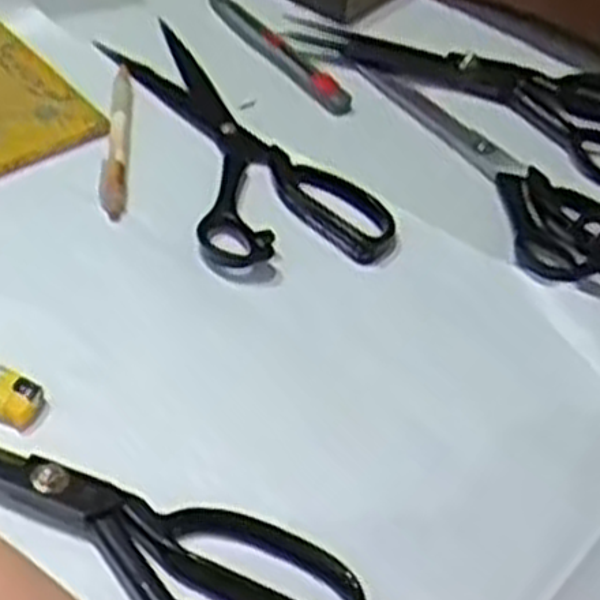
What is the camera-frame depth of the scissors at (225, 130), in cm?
61.7
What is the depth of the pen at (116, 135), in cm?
61.5
